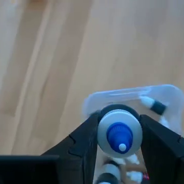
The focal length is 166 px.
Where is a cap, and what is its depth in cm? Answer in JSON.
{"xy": [119, 125], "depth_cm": 8.9}
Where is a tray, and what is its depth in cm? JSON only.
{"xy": [173, 95], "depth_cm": 29.5}
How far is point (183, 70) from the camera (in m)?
0.29
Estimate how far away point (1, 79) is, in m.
0.34
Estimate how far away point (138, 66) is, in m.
0.31
